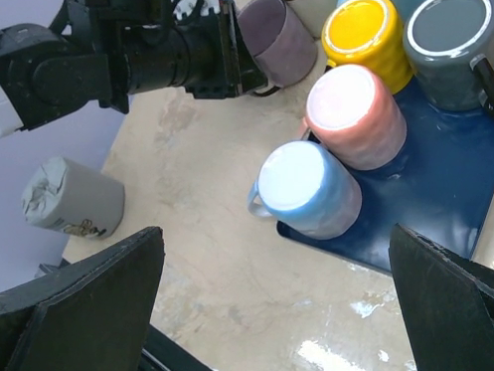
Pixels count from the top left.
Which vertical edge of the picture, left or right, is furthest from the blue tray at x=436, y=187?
left

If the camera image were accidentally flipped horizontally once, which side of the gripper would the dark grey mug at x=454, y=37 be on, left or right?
left

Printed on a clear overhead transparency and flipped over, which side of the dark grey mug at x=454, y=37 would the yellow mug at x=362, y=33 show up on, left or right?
right

